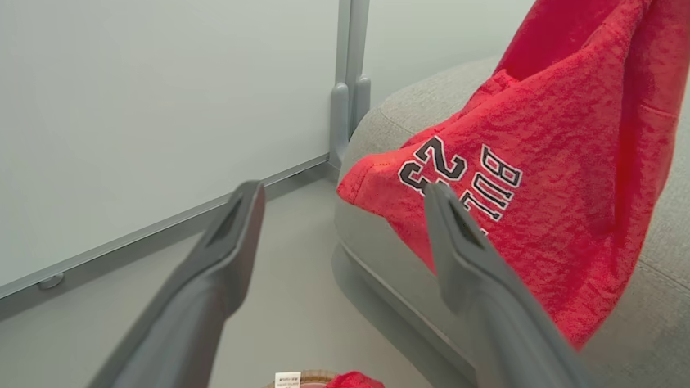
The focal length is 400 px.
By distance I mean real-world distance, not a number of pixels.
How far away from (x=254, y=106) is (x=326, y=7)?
0.216 metres

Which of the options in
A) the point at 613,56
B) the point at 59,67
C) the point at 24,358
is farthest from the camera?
the point at 24,358

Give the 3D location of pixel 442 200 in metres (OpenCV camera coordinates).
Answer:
(0.024, 0.002, 0.098)

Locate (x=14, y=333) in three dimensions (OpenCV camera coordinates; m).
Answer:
(-0.495, 0.211, 0.576)

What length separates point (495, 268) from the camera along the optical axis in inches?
3.11

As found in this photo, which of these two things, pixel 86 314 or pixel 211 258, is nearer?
pixel 211 258

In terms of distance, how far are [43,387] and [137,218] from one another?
0.264m

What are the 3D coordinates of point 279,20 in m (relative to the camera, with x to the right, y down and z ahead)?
(-0.107, -0.287, 0.643)

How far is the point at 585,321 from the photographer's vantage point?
23.1 centimetres

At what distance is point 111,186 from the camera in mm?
590

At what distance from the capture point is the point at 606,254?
9.06 inches

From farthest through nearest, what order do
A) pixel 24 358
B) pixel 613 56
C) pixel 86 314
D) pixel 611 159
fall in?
1. pixel 86 314
2. pixel 24 358
3. pixel 611 159
4. pixel 613 56

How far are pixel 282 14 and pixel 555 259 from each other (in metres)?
0.572

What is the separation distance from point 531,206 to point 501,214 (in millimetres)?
17

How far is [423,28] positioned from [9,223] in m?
0.849

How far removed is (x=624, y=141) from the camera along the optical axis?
0.208m

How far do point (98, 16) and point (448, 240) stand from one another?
550mm

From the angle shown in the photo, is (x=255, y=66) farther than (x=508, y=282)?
Yes

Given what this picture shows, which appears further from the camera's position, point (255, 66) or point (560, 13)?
point (255, 66)

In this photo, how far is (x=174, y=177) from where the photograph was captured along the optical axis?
0.658m

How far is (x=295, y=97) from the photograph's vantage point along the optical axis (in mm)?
747

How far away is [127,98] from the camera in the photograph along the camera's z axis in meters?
0.540

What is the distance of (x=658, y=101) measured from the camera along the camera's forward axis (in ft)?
0.622
